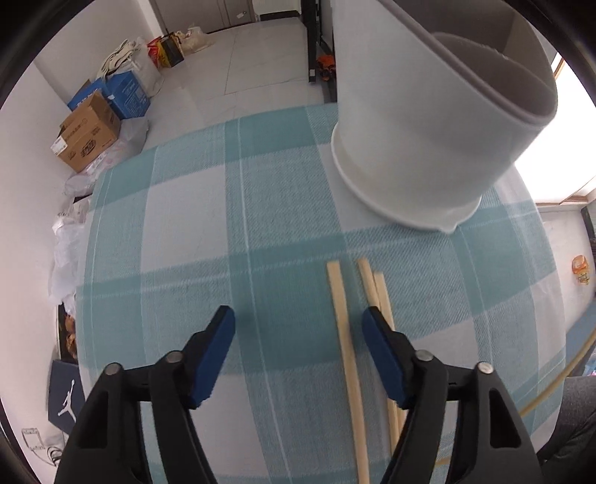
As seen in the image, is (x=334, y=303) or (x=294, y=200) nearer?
(x=334, y=303)

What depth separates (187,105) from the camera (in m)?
0.825

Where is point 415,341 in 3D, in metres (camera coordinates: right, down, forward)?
(0.069, 0.051, 0.114)

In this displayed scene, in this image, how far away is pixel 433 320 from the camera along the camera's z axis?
117 millimetres

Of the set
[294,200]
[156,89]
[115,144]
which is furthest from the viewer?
[156,89]

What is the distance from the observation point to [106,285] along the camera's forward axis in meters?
0.136

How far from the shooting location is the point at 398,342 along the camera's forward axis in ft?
0.269

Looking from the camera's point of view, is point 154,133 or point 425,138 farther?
point 154,133

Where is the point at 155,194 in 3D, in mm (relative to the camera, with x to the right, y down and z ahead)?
(-117, -49, 158)

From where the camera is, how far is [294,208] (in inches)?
5.72

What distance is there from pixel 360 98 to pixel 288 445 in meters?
0.182

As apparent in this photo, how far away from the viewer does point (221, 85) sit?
854 millimetres

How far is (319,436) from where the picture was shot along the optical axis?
3.98 inches

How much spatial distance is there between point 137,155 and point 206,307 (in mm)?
176

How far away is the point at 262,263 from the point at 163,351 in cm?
8.9

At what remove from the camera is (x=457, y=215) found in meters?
0.114

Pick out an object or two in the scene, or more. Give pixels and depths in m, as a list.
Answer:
- teal-and-white checked tablecloth [224,223]: 0.145 m

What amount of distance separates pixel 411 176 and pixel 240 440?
17.3 cm
